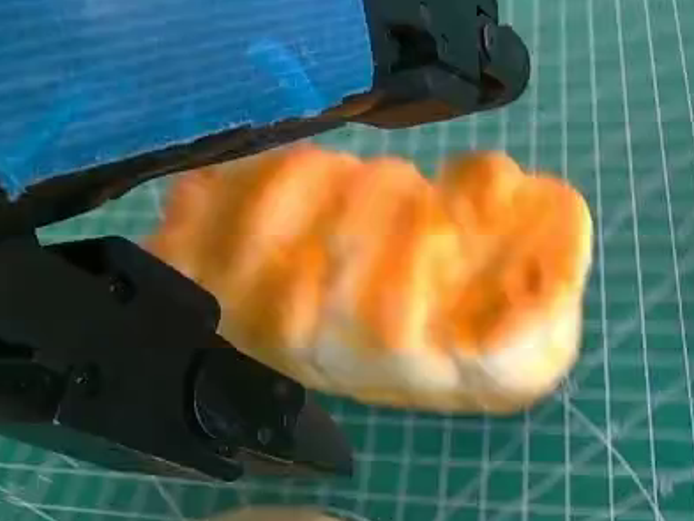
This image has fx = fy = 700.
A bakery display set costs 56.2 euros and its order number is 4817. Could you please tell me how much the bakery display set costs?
The bakery display set costs 56.2 euros.
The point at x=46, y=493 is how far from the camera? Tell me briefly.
Estimated at 18.3 cm.
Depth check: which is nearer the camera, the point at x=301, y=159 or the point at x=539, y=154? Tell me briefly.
It looks like the point at x=301, y=159 is nearer.
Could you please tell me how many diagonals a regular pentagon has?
A regular pentagon has five diagonals.
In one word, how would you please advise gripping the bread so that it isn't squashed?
Gently
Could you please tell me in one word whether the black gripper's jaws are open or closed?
Open
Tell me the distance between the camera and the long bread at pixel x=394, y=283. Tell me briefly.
Looks like 15.2 cm.
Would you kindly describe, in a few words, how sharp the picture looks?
Rather soft and blurry
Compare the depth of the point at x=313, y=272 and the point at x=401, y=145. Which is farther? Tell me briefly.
Farther: the point at x=401, y=145
